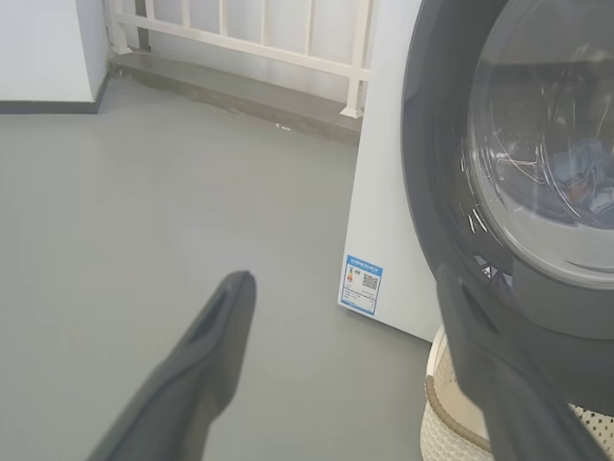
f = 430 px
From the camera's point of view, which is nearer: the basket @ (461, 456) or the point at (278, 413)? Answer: Closer: the basket @ (461, 456)
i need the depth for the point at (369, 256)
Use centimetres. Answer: I'd estimate 74.8 centimetres.
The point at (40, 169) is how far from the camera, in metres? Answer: The point at (40, 169) sits about 1.098 metres away.
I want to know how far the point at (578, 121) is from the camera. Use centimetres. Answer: Estimated at 50.8 centimetres.
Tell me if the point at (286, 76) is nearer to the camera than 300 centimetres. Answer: yes
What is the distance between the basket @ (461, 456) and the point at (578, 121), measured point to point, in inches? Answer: They're about 17.6 inches apart.
